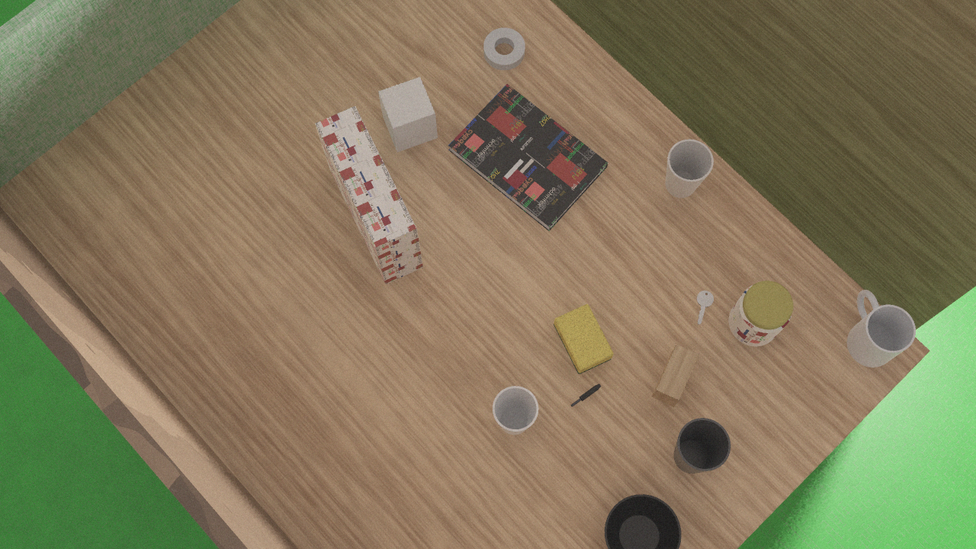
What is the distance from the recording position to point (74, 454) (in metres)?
2.53

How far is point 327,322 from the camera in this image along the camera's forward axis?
1.78m

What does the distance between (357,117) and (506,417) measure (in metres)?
0.49

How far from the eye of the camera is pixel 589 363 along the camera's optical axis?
1.73 metres

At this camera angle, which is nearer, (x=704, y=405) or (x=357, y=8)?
(x=704, y=405)

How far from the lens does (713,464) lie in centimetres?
164.9

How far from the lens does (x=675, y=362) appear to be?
67.27 inches

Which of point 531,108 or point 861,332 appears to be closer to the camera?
point 861,332

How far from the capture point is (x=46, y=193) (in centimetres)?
183.9

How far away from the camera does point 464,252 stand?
1.81m

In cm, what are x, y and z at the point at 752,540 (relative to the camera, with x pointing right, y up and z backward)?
(56.3, -56.4, -248.3)

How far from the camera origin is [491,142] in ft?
6.06

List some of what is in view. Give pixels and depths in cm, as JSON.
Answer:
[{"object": "jar", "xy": [761, 313], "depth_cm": 167.4}, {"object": "mug", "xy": [883, 331], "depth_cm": 177.1}]

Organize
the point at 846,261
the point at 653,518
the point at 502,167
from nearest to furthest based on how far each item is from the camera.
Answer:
1. the point at 653,518
2. the point at 502,167
3. the point at 846,261

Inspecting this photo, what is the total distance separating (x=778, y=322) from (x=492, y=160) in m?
0.51

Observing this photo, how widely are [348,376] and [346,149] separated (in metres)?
0.34

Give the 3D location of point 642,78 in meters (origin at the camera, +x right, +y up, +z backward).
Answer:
(0.351, 0.447, -2.660)

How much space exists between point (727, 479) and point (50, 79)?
1.16m
